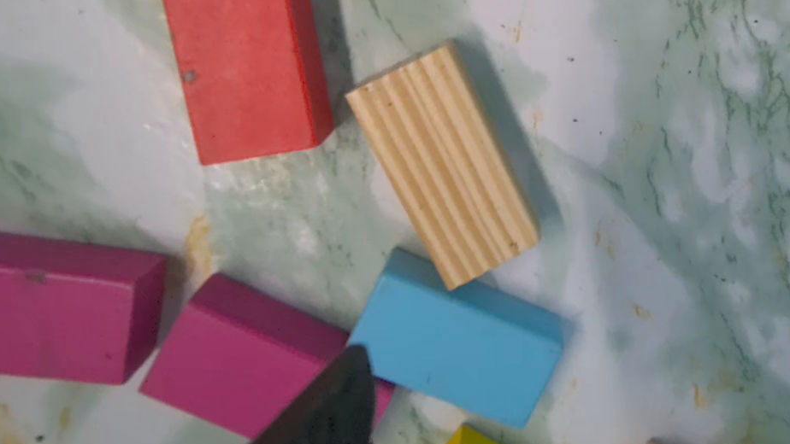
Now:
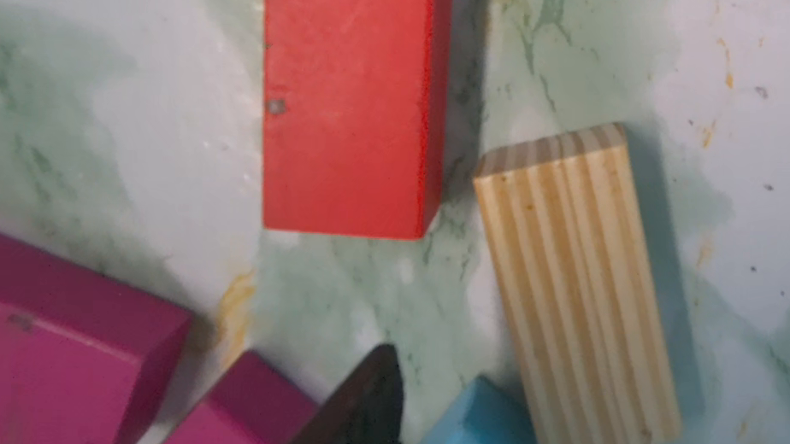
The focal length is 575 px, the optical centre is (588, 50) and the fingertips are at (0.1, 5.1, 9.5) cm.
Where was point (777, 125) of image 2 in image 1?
[565, 14]
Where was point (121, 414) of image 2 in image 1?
[128, 327]
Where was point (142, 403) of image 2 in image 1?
[143, 323]
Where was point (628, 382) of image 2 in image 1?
[492, 212]
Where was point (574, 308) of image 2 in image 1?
[441, 170]
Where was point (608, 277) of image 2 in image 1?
[459, 143]
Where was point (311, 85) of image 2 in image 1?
[211, 55]
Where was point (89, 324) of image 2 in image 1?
[88, 271]
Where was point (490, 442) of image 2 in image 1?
[407, 282]
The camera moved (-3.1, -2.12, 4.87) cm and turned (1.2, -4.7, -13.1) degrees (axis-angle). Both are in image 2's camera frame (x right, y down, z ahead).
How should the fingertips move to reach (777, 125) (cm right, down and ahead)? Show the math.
In image 1: (565, 14)
Lens distortion: small
Without the rotation = (565, 14) rotated by (-1.2, 4.7, 13.1) degrees = (619, 27)
Disparity in x = 619 − 777 = -158 px
Pixels from centre = 619 − 588 = 31 px
Depth = (focal length × move right − pixels from centre × move ahead) / disparity = (575 × (-3.1) − 31 × 4.87) / (-158) = (-1782.5 − 150.97) / (-158) = -1933.47 / (-158) = 12.2 cm
Right of the camera = (x − centre x) × depth / focal length = (777 − 588) × 12.2 / 575 = 4.0 cm
Down from the camera = (y − centre y) × depth / focal length = (125 − 50) × 12.2 / 575 = 1.6 cm
Offset = (right, down, depth) − fingertips = (4.0, 1.6, 12.2) − (0.1, 5.1, 9.5) = (3.9, -3.5, 2.7) cm
Between the fingers? no
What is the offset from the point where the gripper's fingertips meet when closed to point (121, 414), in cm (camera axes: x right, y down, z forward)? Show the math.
In image 1: (128, 327)
Lens distortion: small
Without the rotation = (128, 327) rotated by (-1.2, 4.7, 13.1) degrees = (149, 223)
Disparity in y = 223 − 414 = -191 px
Pixels from centre = 223 − 50 = 173 px
Depth = (focal length × move down − pixels from centre × move ahead) / disparity = (575 × (-2.12) − 173 × 4.87) / (-191) = (-1219 − 842.51) / (-191) = -2061.51 / (-191) = 10.8 cm
Right of the camera ≈ -8.8 cm
Down from the camera ≈ 6.4 cm
Offset = (right, down, depth) − fingertips = (-8.8, 6.4, 10.8) − (0.1, 5.1, 9.5) = (-8.9, 1.3, 1.3) cm
Between the fingers? no
